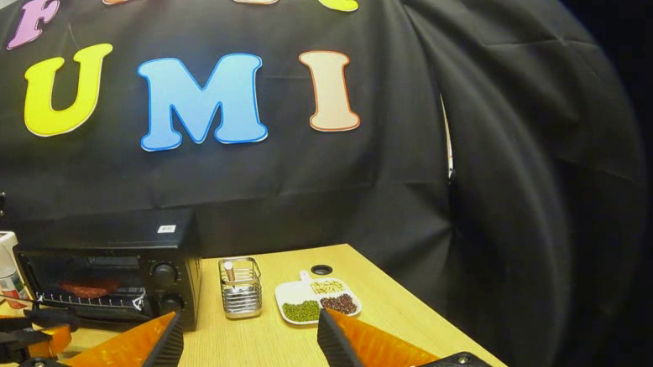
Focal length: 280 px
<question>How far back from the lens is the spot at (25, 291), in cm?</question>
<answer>20.5 centimetres.</answer>
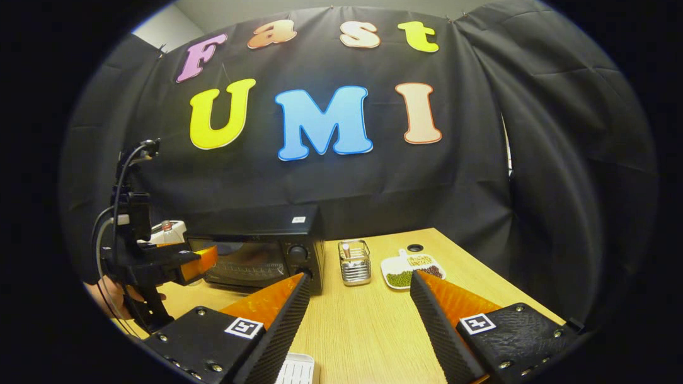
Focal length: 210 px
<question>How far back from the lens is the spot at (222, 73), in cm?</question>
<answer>63.7 centimetres.</answer>
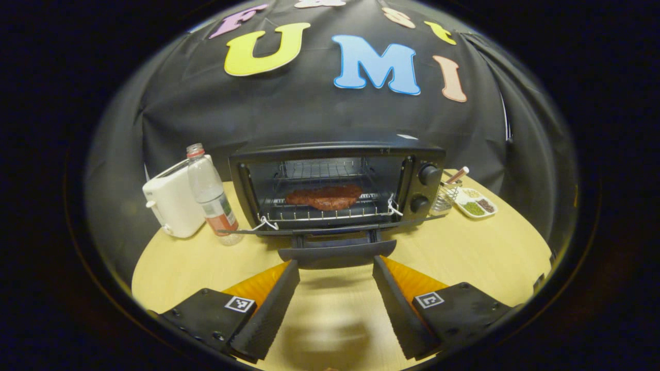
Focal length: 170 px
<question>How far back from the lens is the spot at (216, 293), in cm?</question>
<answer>6.0 centimetres.</answer>
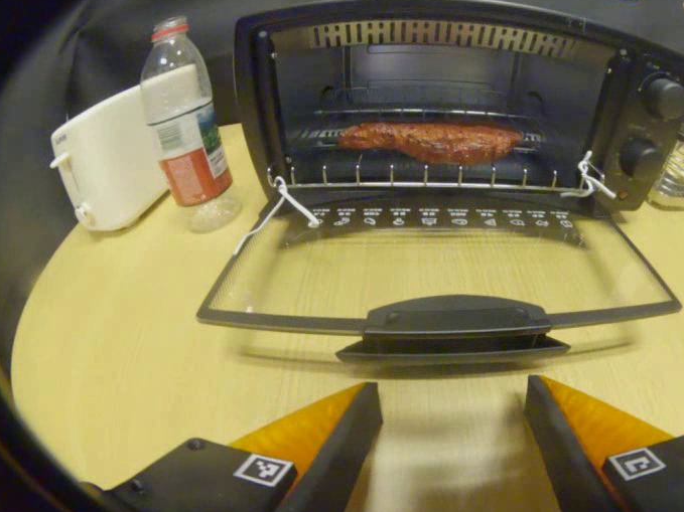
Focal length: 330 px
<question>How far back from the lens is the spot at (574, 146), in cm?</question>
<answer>19.6 centimetres.</answer>
